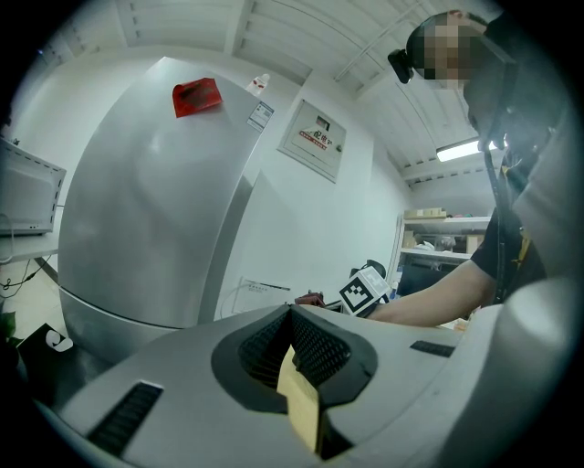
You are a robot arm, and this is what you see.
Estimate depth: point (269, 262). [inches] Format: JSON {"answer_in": 30.0}
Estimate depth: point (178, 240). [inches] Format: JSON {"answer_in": 12.2}
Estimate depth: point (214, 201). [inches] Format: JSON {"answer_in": 14.1}
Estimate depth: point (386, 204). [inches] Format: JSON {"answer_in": 63.2}
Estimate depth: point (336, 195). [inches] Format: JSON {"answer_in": 37.3}
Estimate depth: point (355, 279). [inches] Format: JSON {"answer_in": 9.6}
